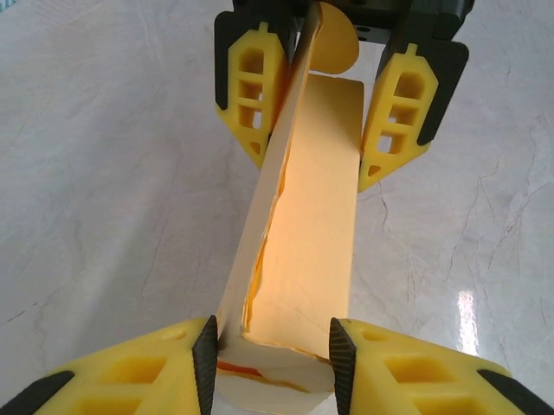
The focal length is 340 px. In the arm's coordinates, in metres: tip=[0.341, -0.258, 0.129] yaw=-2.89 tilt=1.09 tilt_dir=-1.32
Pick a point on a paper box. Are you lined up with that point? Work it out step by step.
Paper box: pixel (312, 217)
Where the gripper would land if it went straight down: (274, 339)
Error right in the picture ~ 0.014 m
Error up in the picture ~ 0.045 m
Picture right, in the arm's axes = (cos(yaw), sin(yaw)) = (cos(-2.89), sin(-2.89)) = (-0.969, -0.249)
Picture up, in the arm's axes = (-sin(yaw), cos(yaw)) = (0.249, -0.969)
Move = error right * picture right + error up * picture up = 0.014 * (-0.969, -0.249) + 0.045 * (0.249, -0.969) = (-0.002, -0.047) m
Target = tip + move = (0.341, -0.258) + (-0.002, -0.047) = (0.339, -0.305) m
Distance to move = sqrt((-0.002)**2 + (-0.047)**2) = 0.047 m
Lined up (within 0.02 m)? 0.047 >= 0.02, so no
